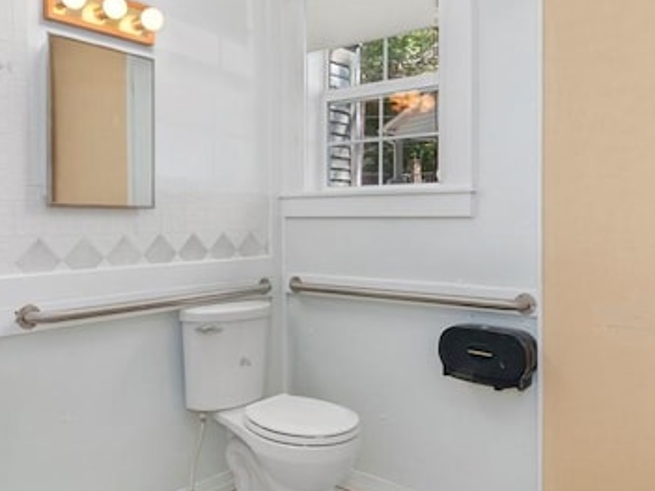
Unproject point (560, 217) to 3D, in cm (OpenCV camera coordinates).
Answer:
(75, -9, 196)

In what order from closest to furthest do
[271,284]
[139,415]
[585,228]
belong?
[585,228] < [139,415] < [271,284]

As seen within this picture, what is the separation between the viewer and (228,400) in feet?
7.70

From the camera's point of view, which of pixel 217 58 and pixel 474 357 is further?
pixel 217 58

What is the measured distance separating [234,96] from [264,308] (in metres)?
0.89

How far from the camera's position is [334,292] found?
8.36 feet

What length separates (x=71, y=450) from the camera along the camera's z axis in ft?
6.89

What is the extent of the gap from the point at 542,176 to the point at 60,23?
5.38 feet

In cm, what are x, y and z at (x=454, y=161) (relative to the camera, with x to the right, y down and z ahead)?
(46, -31, 221)

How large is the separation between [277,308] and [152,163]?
34.7 inches

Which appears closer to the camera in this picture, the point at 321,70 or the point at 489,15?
the point at 489,15

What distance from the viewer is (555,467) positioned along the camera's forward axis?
6.69 ft

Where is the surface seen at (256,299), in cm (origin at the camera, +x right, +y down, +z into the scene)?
(-30, 22, 266)

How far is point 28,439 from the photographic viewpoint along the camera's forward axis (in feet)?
6.53

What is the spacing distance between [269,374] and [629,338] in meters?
1.48

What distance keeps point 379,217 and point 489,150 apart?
519 mm

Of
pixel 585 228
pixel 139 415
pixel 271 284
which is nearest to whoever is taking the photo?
pixel 585 228

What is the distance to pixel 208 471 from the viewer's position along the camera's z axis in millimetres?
2558

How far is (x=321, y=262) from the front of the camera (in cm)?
264

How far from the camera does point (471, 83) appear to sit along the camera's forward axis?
214cm

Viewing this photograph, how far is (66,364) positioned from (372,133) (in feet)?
4.67

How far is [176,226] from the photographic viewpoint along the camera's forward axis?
93.3 inches

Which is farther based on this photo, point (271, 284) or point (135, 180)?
point (271, 284)
